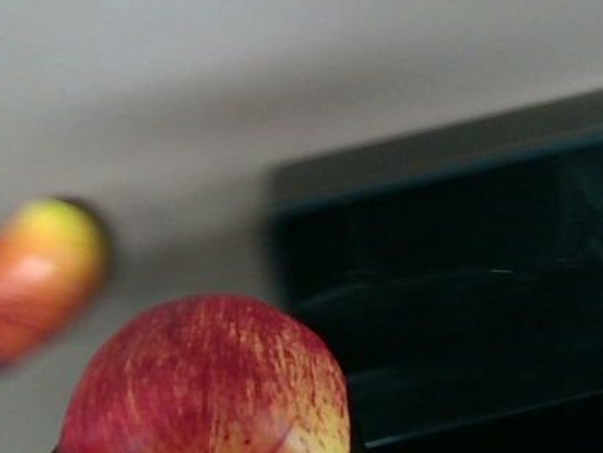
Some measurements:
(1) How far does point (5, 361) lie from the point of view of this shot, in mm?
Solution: Its depth is about 310 millimeters.
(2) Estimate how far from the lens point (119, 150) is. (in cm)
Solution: It's about 33 centimeters away.
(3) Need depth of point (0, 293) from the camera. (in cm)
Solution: 29 centimeters from the camera.
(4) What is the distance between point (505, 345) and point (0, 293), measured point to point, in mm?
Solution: Estimated: 324 millimeters.
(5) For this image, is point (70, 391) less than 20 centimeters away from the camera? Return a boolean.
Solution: false
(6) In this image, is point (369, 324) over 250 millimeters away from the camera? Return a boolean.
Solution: true
